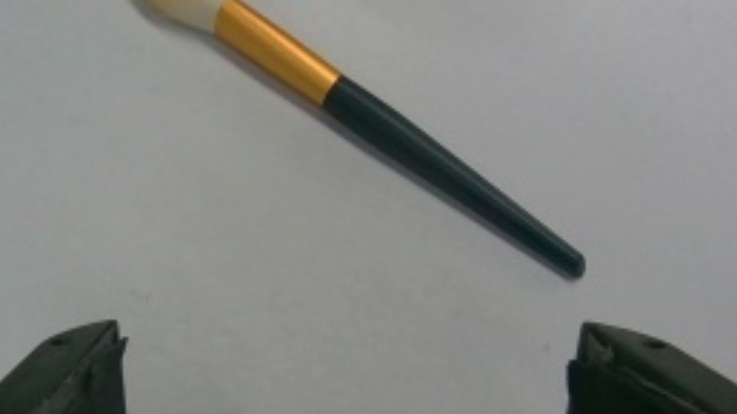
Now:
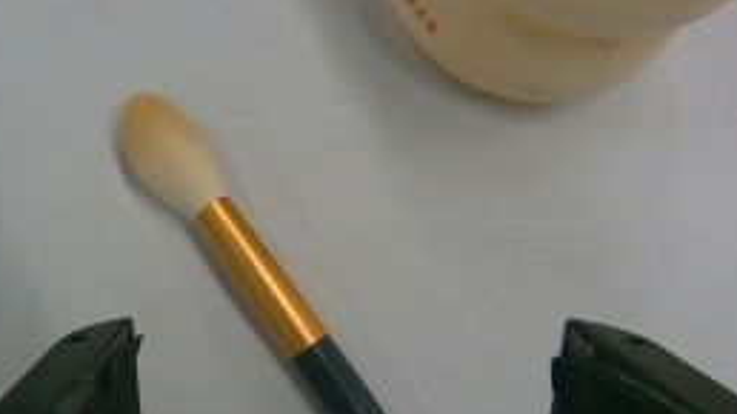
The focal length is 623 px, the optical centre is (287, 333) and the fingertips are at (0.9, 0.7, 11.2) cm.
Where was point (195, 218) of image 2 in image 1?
[214, 24]
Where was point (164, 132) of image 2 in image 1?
out of view
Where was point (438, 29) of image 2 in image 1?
out of view
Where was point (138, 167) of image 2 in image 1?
out of view
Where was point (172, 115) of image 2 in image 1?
out of view
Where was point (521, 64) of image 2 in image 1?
out of view
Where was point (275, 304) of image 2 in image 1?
[294, 57]
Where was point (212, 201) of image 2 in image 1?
[224, 0]
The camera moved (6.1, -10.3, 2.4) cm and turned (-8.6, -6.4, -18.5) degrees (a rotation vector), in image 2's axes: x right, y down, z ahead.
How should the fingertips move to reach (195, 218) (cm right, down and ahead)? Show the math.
Same point in image 1: (214, 24)
Lens distortion: small
Without the rotation = (214, 24) rotated by (8.6, 6.4, 18.5) degrees = (407, -99)
Parallax in y = -99 - 218 = -317 px
Pixels from centre = -99 - 333 = -432 px
Depth = (focal length * move down - pixels from centre * move ahead) / parallax = (623 * (-10.3) - (-432) * 2.4) / (-317) = (-6416.9 - (-1036.8)) / (-317) = -5380.1 / (-317) = 17.0 cm
Right of the camera = (x - centre x) * depth / focal length = (195 - 287) * 17.0 / 623 = -2.5 cm
Down from the camera = (y - centre y) * depth / focal length = (218 - 333) * 17.0 / 623 = -3.1 cm
From the fingertips = (right, down, depth) - fingertips = (-2.5, -3.1, 17.0) - (0.9, 0.7, 11.2) = (-3.4, -3.8, 5.8) cm
Is that point where the fingertips would close? no
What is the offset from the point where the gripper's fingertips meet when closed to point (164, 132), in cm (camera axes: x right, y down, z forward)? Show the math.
Same point in image 1: out of view, so can't triangulate
Depth ≈ 16.0 cm
Right of the camera = (x - centre x) * depth / focal length = (164 - 287) * 16.0 / 623 = -3.2 cm
Down from the camera = (y - centre y) * depth / focal length = (132 - 333) * 16.0 / 623 = -5.2 cm
From the fingertips = (right, down, depth) - fingertips = (-3.2, -5.2, 16.0) - (0.9, 0.7, 11.2) = (-4.1, -5.9, 4.8) cm
Is that point where the fingertips would close? no
